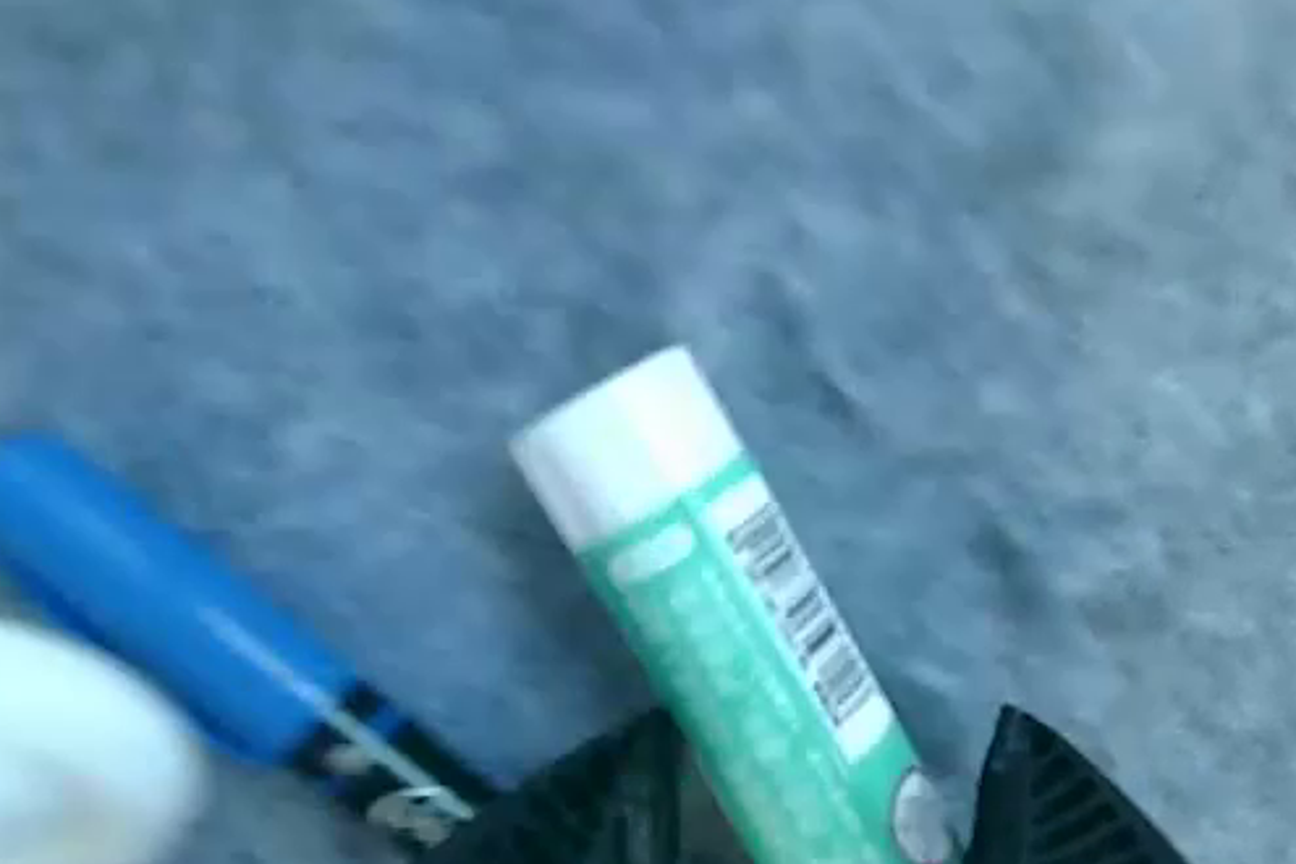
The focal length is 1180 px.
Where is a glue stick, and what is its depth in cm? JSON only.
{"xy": [642, 477], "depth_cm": 11.1}
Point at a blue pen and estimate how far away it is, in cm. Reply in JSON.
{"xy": [90, 551], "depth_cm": 11.1}
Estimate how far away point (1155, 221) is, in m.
0.124
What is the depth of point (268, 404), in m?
0.122
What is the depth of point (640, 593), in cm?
11.3
